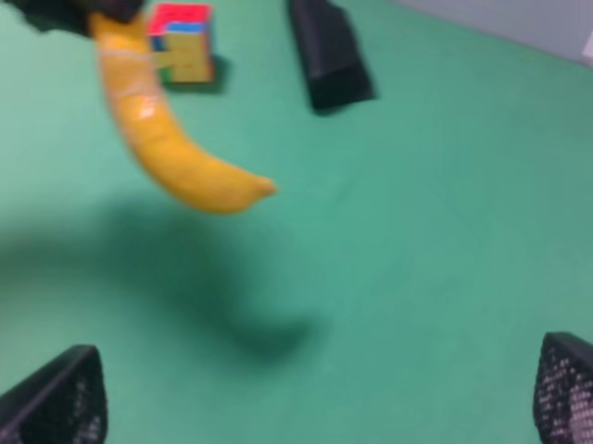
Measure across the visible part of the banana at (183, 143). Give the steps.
Physical size ≈ 14.8 cm
Opposite edges: (89, 20), (236, 212)
Size in the image = √((236 - 89)² + (212 - 20)²) = 242 px
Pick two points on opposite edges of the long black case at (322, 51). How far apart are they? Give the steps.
Physical size ≈ 5.9 cm
Opposite edges: (299, 58), (357, 43)
Size in the image = √((357 - 299)² + (58 - 43)²) = 60 px
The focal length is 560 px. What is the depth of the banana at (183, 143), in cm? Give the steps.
Distance = focal length · physical size / size in the image = 560 · 14.8 / 242 = 34.2 cm
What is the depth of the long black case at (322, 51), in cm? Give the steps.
Distance = focal length · physical size / size in the image = 560 · 5.9 / 60 = 55.1 cm
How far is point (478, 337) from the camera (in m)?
0.394
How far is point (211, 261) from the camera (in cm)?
43.8
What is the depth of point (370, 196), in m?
0.481
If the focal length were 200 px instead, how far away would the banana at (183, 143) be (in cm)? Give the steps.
Distance = focal length · physical size / size in the image = 200 · 14.8 / 242 = 12.2 cm
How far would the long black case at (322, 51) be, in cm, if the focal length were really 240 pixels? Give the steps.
Distance = focal length · physical size / size in the image = 240 · 5.9 / 60 = 23.6 cm
